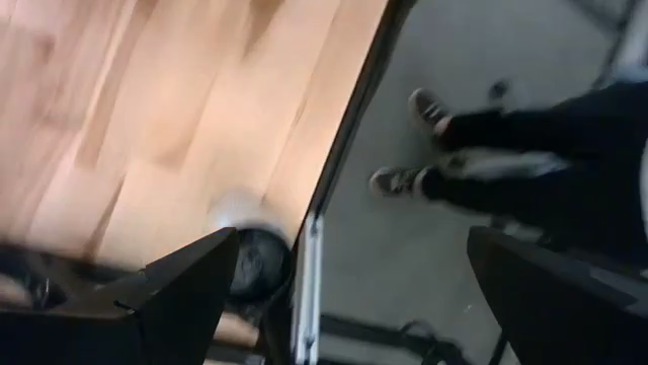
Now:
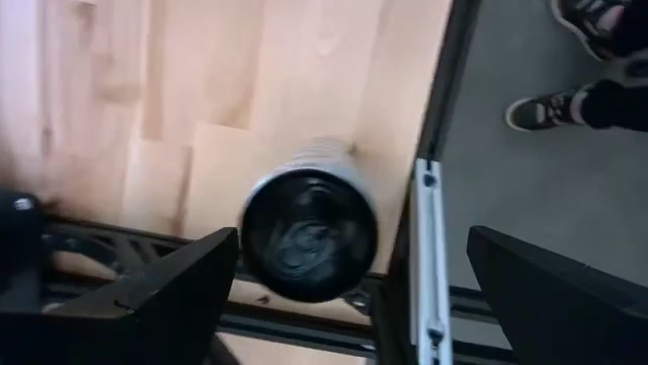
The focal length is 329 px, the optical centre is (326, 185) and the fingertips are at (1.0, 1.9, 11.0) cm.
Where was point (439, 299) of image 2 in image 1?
[313, 316]
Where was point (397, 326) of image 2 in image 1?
[280, 337]
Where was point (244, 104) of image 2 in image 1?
[183, 150]
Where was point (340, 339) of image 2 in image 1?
[229, 354]
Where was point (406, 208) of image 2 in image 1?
[295, 250]
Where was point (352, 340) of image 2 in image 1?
[238, 355]
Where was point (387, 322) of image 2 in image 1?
[273, 333]
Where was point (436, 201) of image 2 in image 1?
[317, 248]
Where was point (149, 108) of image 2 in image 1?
[88, 140]
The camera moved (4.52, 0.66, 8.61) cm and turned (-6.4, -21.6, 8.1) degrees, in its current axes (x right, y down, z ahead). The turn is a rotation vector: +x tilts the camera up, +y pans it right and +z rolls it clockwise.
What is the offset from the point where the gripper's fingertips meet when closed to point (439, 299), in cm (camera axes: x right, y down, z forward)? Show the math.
Same point in image 1: (313, 316)
Lens distortion: small
Without the rotation = (313, 316) rotated by (6.4, 21.6, -8.1) degrees = (456, 274)
Disparity in y = 274 − 299 = -25 px
Pixels from centre = 274 − 185 = 89 px
Depth = (focal length × move down − pixels from centre × move ahead) / disparity = (329 × 0.66 − 89 × 8.61) / (-25) = (217.14 − 766.29) / (-25) = -549.15 / (-25) = 22.0 cm
Right of the camera ≈ 7.7 cm
Down from the camera ≈ 7.7 cm
From the fingertips = (right, down, depth) − fingertips = (7.7, 7.7, 22.0) − (1.0, 1.9, 11.0) = (6.7, 5.8, 11.0) cm
Would closing now pinch that exact spot? no
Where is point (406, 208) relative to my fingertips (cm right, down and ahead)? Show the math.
Same point in image 1: (295, 250)
Lens distortion: small
Without the rotation = (295, 250) rotated by (6.4, 21.6, -8.1) degrees = (428, 209)
Disparity in x = 428 − 406 = 22 px
Pixels from centre = 428 − 326 = 102 px
Depth = (focal length × move right − pixels from centre × move ahead) / disparity = (329 × 4.52 − 102 × 8.61) / 22 = (1487.08 − 878.22) / 22 = 608.86 / 22 = 27.7 cm
Right of the camera = (x − centre x) × depth / focal length = (406 − 326) × 27.7 / 329 = 6.7 cm
Down from the camera = (y − centre y) × depth / focal length = (208 − 185) × 27.7 / 329 = 1.9 cm
From the fingertips = (right, down, depth) − fingertips = (6.7, 1.9, 27.7) − (1.0, 1.9, 11.0) = (5.7, 0.0, 16.7) cm
Would closing now pinch that exact spot? no
